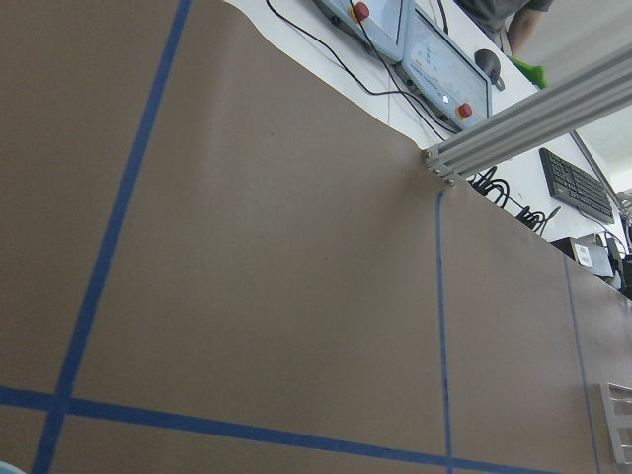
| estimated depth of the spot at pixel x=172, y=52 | 42.4 cm. |
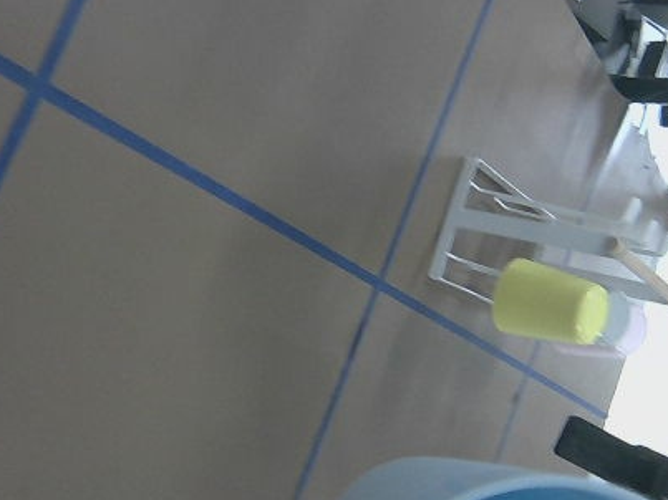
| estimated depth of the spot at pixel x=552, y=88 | 100.7 cm. |
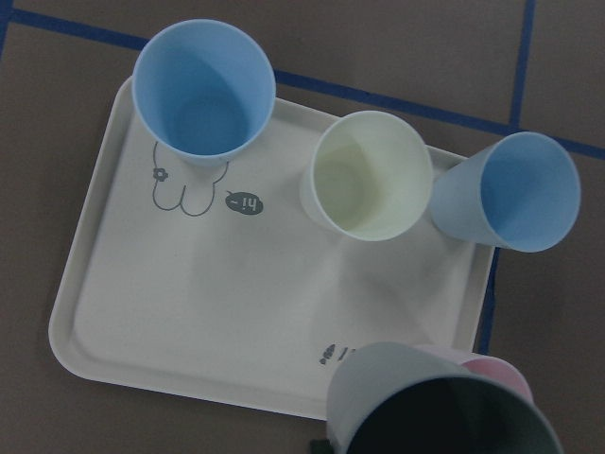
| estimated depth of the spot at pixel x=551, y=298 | 38.1 cm. |
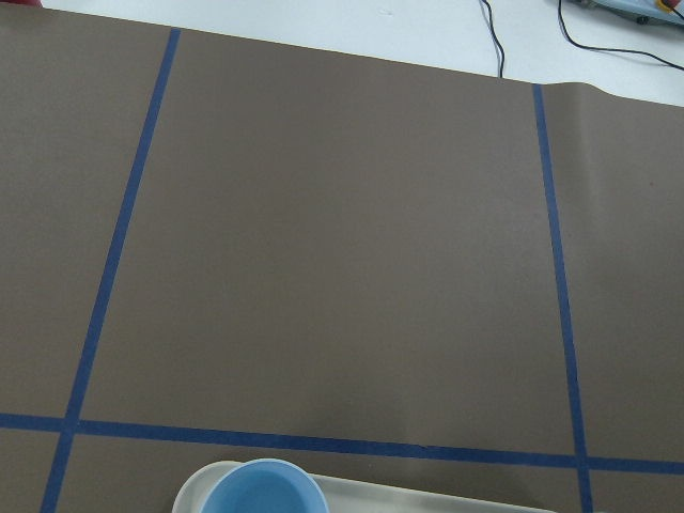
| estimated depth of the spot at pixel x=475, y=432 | 40.2 cm. |
